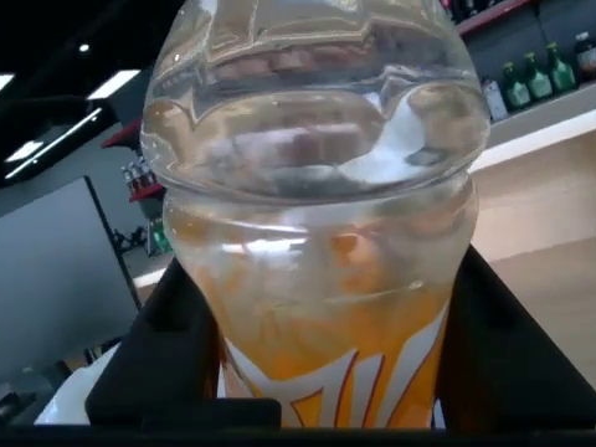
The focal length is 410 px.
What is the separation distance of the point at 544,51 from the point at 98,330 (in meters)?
1.840

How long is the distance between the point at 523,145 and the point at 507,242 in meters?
0.180

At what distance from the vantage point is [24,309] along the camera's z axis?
0.765 m

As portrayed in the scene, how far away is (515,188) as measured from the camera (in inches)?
20.85

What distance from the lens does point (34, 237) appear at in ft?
2.427

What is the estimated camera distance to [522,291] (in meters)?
0.479

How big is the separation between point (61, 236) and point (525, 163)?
75.3cm

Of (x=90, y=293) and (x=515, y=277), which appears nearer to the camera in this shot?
(x=515, y=277)

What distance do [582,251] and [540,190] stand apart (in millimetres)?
87

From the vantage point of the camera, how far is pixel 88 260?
2.341ft

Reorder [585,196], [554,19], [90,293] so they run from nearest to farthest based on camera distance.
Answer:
[585,196], [90,293], [554,19]

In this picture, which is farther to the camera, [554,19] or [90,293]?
[554,19]

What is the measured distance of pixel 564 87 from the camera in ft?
5.115

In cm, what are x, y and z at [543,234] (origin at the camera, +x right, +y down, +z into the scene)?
(32.2, 1.4, 53.6)

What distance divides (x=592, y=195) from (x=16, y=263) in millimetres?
937

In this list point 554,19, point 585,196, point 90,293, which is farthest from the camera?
point 554,19

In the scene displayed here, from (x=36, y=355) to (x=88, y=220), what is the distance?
0.303m

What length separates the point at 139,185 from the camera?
2.012 meters

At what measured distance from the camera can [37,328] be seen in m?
0.761

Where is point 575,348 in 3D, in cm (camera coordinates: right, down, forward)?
(25.0, 11.3, 36.9)

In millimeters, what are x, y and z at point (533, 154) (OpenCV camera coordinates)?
(290, -85, 504)

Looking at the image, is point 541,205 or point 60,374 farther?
point 60,374

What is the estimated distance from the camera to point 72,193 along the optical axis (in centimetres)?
71.2
